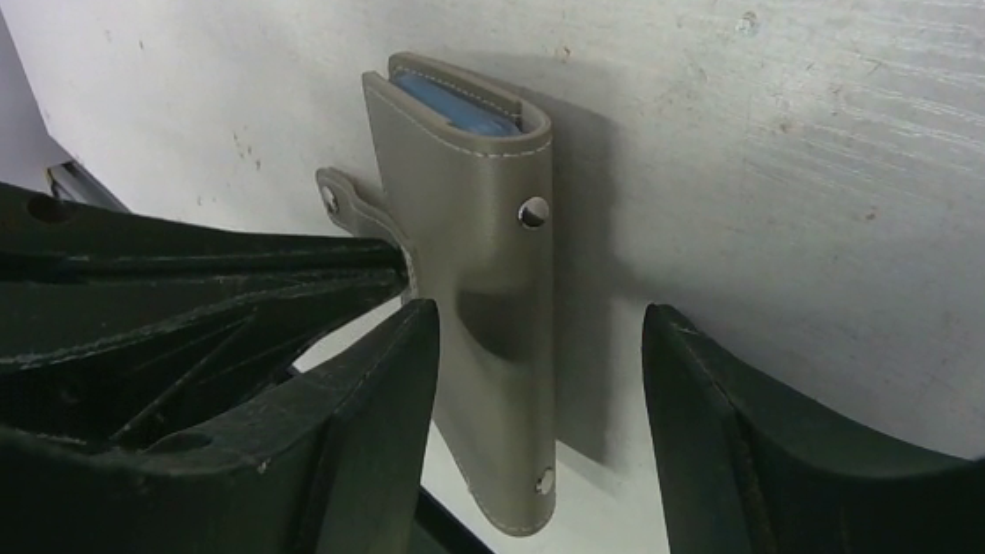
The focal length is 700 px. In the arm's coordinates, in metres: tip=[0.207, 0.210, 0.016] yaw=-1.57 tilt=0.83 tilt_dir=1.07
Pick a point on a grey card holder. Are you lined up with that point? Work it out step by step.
Grey card holder: at (461, 145)
Where the gripper would land, going straight down: (540, 318)
Gap right in the picture ≈ -0.012 m
Gap up in the picture ≈ 0.039 m
Picture right, in the arm's axes = (cos(yaw), sin(yaw)) = (cos(-1.57), sin(-1.57)) = (0.001, -1.000)
Picture up, in the arm's axes = (-sin(yaw), cos(yaw)) = (1.000, 0.001)
Move = gap right × picture right + gap up × picture up = -0.012 × (0.001, -1.000) + 0.039 × (1.000, 0.001) = (0.039, 0.012) m
Target = tip + move = (0.207, 0.210) + (0.039, 0.012) = (0.246, 0.222) m
Distance to move = √(0.039² + 0.012²) = 0.041 m
Lined up (within 0.02 m)? 0.041 ≥ 0.02, so no
